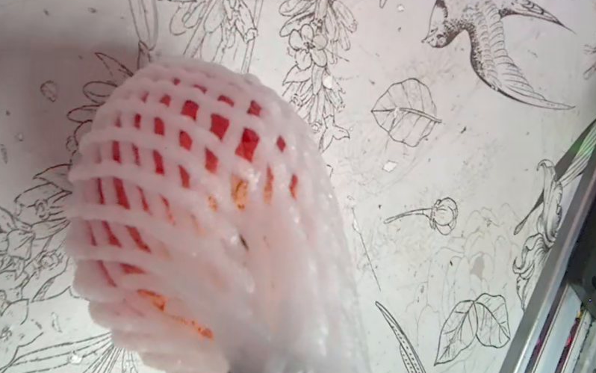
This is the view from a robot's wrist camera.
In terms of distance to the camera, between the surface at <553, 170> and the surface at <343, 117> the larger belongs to the surface at <553, 170>.
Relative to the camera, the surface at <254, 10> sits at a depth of 20 centimeters.
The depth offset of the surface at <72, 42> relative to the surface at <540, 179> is -17 centimeters.
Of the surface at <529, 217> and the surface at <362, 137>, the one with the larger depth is the surface at <529, 217>.
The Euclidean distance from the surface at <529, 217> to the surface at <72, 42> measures 29 centimeters.
